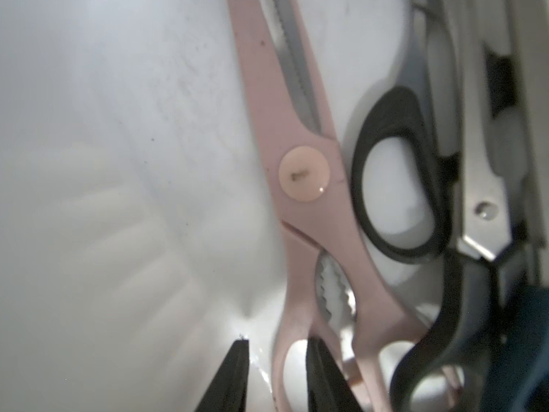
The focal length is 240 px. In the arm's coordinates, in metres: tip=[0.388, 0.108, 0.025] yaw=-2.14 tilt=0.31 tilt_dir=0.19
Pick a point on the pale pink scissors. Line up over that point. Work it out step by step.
Pale pink scissors: at (301, 154)
Going straight down, the gripper lands at: (282, 336)
Offset right in the image: about 0.006 m
Offset up in the image: about 0.070 m
Image right, in the arm's axes = (cos(yaw), sin(yaw)) = (cos(-2.14), sin(-2.14)) = (-0.539, -0.842)
Image up, in the arm's axes = (-sin(yaw), cos(yaw)) = (0.842, -0.539)
Move = offset right * image right + offset up * image up = 0.006 * (-0.539, -0.842) + 0.070 * (0.842, -0.539) = (0.056, -0.043) m
New position = tip + move = (0.388, 0.108) + (0.056, -0.043) = (0.444, 0.065) m
Distance to move = sqrt(0.056^2 + (-0.043)^2) = 0.071 m
Lined up before moving (within 0.02 m)? 0.071 >= 0.02, so no
